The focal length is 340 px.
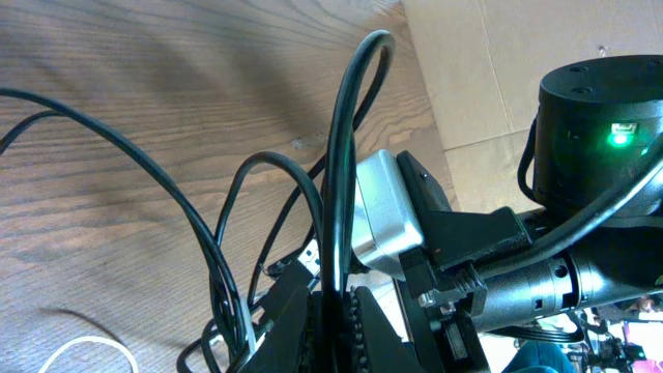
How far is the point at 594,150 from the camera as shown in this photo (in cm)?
12.6

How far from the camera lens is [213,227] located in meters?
0.363

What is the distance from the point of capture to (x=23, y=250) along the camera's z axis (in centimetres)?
24.4

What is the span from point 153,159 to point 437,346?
0.301 m

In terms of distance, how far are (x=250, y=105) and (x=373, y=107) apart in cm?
30.3

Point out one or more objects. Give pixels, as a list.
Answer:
- black cable (334, 187)

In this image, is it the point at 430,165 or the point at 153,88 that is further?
the point at 430,165

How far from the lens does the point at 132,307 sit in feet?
0.953

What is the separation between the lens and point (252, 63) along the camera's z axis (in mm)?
445

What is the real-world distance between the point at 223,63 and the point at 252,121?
77 millimetres

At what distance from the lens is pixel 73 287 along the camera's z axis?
0.262 meters

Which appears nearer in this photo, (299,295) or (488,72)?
(299,295)

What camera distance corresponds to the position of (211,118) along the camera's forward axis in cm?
38.5

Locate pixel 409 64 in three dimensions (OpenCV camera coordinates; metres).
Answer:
(0.190, -0.307, 0.844)

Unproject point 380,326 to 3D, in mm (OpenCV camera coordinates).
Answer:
(10, 29, 70)

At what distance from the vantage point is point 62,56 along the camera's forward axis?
0.284m

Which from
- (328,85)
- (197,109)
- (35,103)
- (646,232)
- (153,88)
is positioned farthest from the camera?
(328,85)

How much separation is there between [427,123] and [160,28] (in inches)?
25.83
